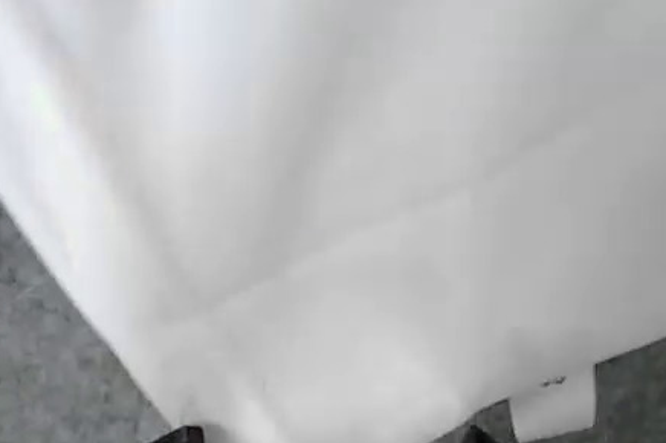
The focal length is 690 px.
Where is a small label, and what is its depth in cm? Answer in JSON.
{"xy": [555, 407], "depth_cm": 13.1}
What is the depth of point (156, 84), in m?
0.107
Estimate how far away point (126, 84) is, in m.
0.107
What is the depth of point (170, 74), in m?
0.107
